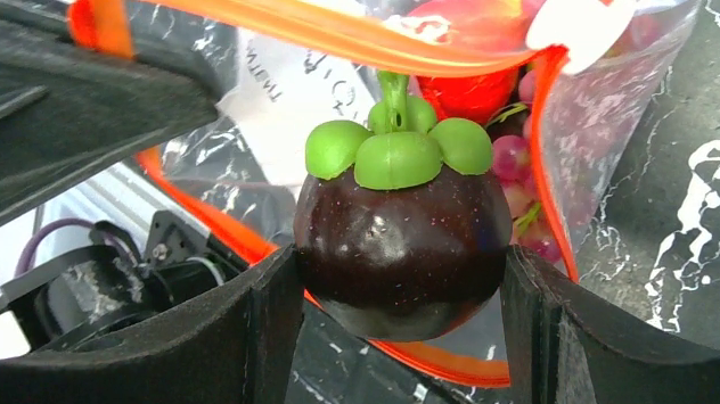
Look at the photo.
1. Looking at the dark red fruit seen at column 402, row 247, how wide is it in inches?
2.2 inches.
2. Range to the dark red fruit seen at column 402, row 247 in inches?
4.7 inches.
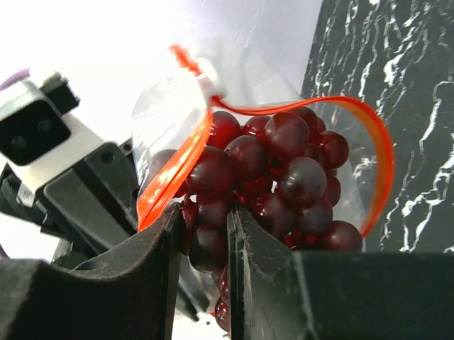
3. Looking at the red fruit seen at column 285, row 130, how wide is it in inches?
0.8 inches.
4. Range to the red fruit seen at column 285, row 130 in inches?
5.4 inches.
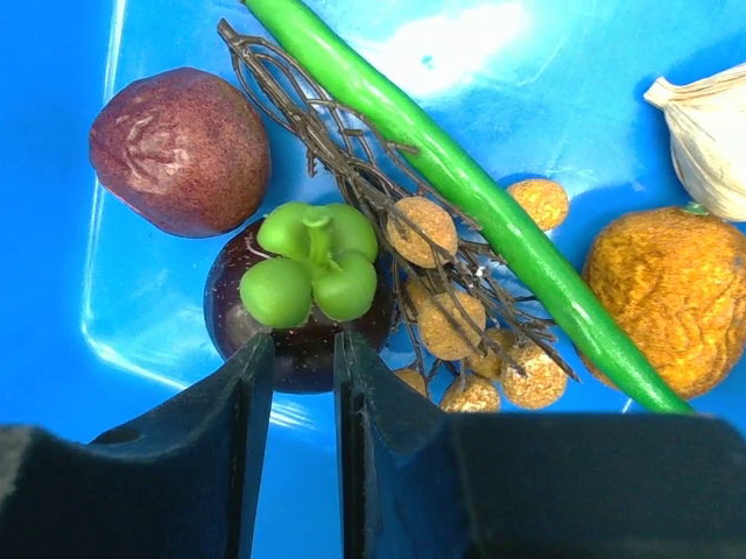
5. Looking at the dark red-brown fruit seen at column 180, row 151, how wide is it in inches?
2.1 inches.
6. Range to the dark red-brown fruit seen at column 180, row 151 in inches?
5.8 inches.
